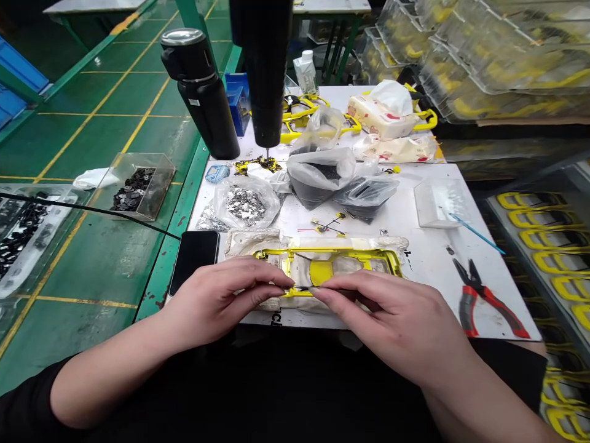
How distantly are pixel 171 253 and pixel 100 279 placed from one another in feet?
0.51

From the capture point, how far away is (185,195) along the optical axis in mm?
431

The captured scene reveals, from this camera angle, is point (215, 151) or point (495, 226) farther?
point (495, 226)

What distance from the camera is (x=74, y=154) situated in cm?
46.7

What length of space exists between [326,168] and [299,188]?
7.7cm

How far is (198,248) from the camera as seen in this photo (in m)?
0.35

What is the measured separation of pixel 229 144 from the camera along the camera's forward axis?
44.4 centimetres

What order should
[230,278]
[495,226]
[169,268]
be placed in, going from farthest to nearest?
[495,226] > [169,268] > [230,278]

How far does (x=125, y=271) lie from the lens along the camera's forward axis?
341 millimetres

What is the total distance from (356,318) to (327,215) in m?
0.27

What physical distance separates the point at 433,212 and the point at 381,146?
0.23 m

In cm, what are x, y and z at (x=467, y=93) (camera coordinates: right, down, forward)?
(41.6, -41.7, 54.8)

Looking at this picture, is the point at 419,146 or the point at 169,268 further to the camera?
the point at 419,146

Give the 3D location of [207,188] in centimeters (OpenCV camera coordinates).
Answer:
(-20.6, -10.2, 43.0)

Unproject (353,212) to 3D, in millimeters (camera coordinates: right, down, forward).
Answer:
(117, -26, 424)

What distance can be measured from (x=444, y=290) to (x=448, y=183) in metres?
0.29

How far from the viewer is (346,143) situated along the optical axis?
1.833 ft

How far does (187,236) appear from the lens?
1.168ft

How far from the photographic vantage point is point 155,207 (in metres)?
0.40

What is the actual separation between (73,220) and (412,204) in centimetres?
76.6

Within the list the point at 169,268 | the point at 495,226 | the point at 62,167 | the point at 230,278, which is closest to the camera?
the point at 230,278

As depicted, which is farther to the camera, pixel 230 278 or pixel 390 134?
pixel 390 134

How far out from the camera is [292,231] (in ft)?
1.29
